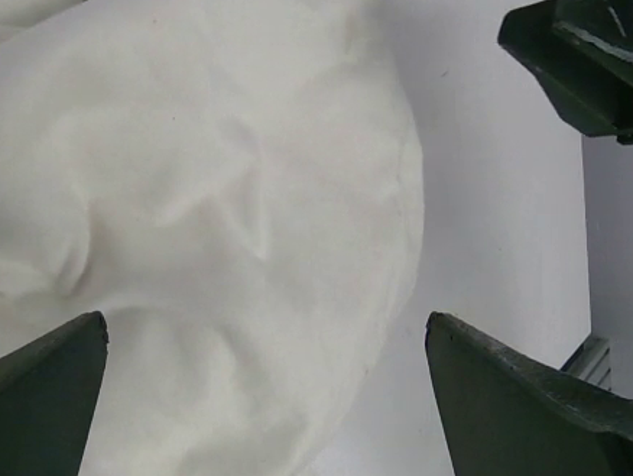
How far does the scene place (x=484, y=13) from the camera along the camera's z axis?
0.496 m

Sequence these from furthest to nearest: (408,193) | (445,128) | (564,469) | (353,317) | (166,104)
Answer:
(445,128)
(408,193)
(353,317)
(166,104)
(564,469)

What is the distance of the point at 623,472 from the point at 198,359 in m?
0.153

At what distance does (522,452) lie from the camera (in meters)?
0.095

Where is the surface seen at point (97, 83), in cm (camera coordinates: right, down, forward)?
(-6.5, -4.6, 16.4)

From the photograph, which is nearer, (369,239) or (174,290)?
(174,290)

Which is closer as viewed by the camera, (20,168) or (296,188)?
(20,168)

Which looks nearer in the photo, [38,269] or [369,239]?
[38,269]

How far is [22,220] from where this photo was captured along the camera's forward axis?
0.160 m

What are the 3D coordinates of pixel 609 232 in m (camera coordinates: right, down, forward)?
(0.355, -0.006, 0.718)

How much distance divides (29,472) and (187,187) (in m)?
0.120

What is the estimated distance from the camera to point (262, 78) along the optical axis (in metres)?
0.212

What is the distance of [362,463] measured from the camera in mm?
395

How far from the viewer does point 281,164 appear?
0.230 metres

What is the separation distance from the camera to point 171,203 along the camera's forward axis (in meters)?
0.197

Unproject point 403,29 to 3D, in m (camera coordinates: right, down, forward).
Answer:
(0.060, -0.146, 0.409)

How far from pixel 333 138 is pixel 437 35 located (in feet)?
0.776

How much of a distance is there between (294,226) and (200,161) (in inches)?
2.04

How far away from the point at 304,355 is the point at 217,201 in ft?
0.237

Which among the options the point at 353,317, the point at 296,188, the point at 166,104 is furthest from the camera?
the point at 353,317

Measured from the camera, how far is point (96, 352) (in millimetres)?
136

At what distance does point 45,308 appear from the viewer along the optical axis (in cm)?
17.8

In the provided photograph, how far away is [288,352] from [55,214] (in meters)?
0.104
